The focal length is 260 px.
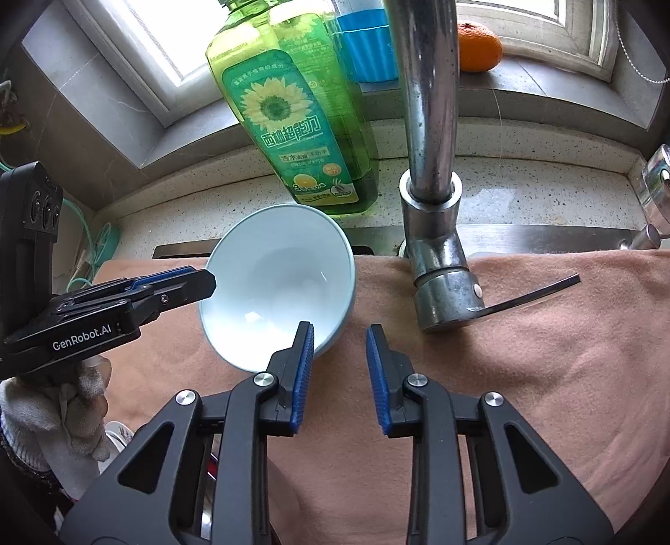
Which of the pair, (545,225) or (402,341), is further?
(545,225)

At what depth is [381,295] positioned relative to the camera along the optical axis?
0.609 ft

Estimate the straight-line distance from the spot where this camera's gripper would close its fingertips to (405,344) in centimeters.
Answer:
5.9

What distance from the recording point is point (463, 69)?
7.39 inches

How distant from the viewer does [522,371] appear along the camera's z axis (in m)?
0.130

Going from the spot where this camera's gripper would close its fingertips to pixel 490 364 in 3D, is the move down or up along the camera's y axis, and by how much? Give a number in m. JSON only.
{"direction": "down", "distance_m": 0.029}

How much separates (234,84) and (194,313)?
0.210 metres

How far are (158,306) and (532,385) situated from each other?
0.242 meters

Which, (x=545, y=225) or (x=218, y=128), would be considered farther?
(x=218, y=128)

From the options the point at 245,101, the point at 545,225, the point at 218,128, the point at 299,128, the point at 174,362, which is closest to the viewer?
the point at 245,101

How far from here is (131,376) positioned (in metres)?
0.227

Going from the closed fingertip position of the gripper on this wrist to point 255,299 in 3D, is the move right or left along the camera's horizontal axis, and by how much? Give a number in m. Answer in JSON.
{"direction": "left", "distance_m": 0.061}

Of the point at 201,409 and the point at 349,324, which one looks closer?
the point at 201,409

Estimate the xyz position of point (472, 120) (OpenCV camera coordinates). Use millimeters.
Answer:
(141, -150, 211)

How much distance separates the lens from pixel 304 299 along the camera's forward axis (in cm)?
17.4

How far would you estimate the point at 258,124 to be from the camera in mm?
159

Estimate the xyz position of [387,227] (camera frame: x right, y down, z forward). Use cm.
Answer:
(4.8, -3.6, 24.4)

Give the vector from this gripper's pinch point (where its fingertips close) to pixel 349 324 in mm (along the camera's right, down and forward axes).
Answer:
(8, 6, 54)

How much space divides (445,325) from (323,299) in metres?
0.078

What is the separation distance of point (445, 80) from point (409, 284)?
0.140m

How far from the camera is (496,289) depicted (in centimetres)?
16.0

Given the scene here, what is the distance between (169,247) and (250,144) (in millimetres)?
202

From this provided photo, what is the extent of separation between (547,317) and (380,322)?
0.417 ft

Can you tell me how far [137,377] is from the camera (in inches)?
8.78

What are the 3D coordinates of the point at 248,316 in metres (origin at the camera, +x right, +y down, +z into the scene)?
(-0.063, 0.036, 0.175)

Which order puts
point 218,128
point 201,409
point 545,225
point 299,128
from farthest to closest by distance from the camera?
point 218,128, point 545,225, point 299,128, point 201,409

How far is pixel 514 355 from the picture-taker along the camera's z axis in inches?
5.36
